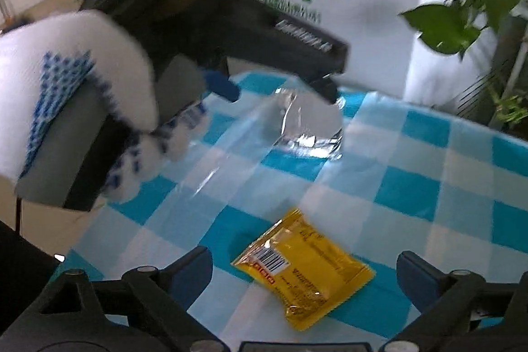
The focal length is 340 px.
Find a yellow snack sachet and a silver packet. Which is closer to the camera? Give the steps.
Yellow snack sachet: pixel (314, 276), depth ≈ 21.5 cm
Silver packet: pixel (311, 124), depth ≈ 31.7 cm
Compare the depths: 21.5 < 31.7
Closer to the camera: yellow snack sachet
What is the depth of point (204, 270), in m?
0.12
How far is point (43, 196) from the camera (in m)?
0.12
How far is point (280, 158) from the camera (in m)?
0.32
